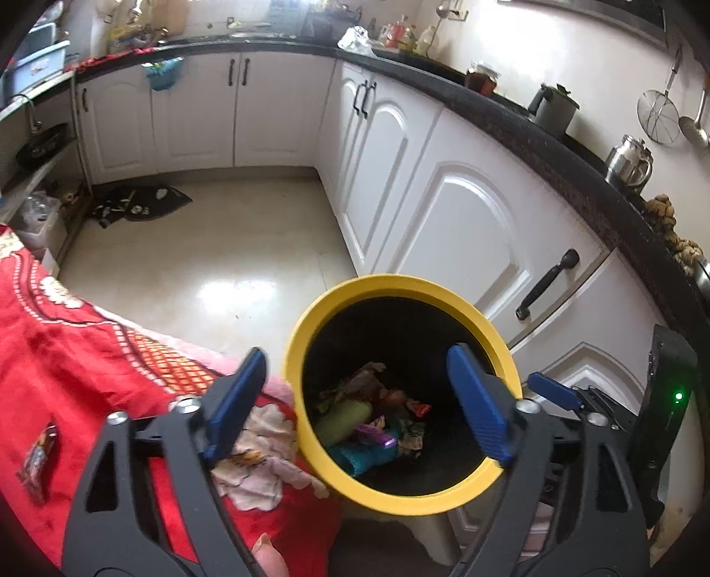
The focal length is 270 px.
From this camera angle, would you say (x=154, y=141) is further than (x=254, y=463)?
Yes

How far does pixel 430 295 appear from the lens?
33.4 centimetres

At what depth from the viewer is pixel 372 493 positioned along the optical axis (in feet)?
0.563

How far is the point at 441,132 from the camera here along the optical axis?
442 millimetres

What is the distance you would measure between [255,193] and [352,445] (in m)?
1.208

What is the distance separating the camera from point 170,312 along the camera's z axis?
74.2 centimetres

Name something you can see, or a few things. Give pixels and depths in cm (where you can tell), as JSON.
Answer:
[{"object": "red flowered tablecloth", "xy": [80, 355]}, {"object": "yellow-rimmed trash bin", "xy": [401, 284], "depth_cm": 33.1}, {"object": "dark mat", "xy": [138, 203], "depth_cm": 96.4}]

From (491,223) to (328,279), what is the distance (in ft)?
2.276

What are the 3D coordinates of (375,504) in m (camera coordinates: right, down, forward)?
(0.017, 0.176, 0.163)

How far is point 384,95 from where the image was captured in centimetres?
61.9

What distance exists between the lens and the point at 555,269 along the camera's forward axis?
0.254m

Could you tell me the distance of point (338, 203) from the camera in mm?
1032

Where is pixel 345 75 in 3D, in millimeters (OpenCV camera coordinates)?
(-34, -804, 838)

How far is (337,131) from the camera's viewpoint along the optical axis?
0.973 metres

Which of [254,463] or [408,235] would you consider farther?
[408,235]

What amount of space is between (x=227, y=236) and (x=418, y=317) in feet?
2.995

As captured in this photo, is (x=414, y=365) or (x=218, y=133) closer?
(x=414, y=365)

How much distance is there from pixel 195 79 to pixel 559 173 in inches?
49.94
